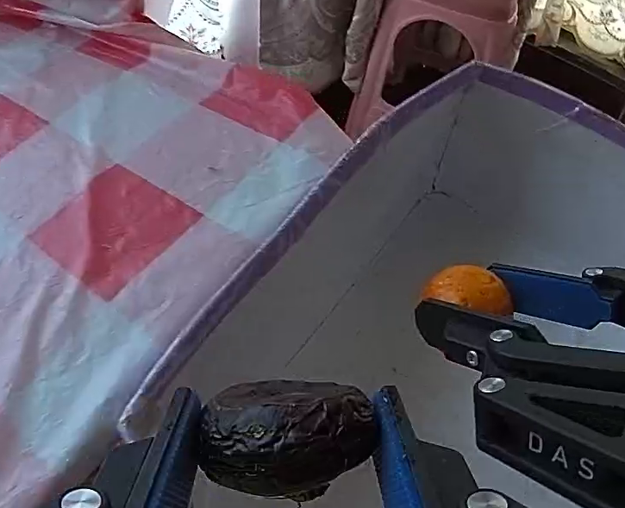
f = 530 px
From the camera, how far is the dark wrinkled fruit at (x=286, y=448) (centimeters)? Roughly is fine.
10

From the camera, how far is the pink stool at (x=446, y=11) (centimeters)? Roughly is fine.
99

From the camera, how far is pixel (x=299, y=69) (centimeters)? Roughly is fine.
117

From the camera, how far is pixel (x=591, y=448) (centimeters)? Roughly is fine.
9

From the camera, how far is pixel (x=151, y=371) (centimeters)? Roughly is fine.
16

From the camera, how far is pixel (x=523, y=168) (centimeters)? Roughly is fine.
35

